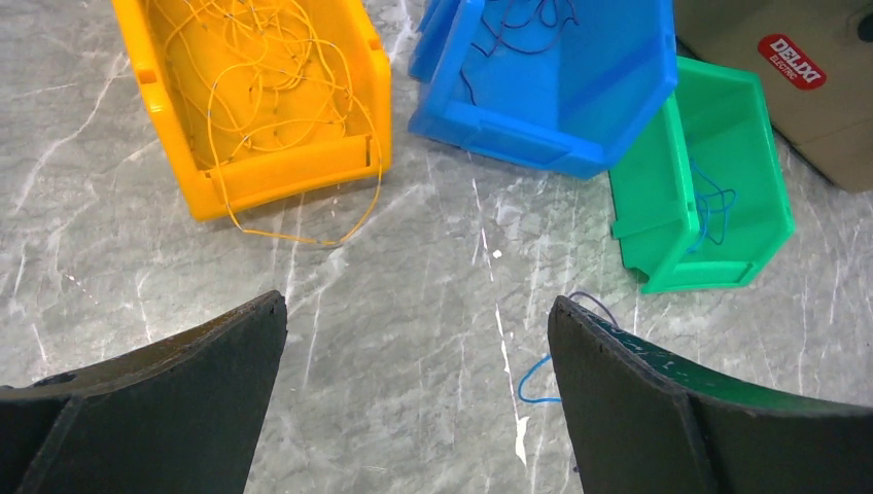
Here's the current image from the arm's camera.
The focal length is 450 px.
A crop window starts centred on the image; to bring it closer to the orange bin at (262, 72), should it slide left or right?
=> left
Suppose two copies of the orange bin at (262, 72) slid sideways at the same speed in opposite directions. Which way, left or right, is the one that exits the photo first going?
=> left
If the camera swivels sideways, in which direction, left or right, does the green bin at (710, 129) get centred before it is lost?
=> right
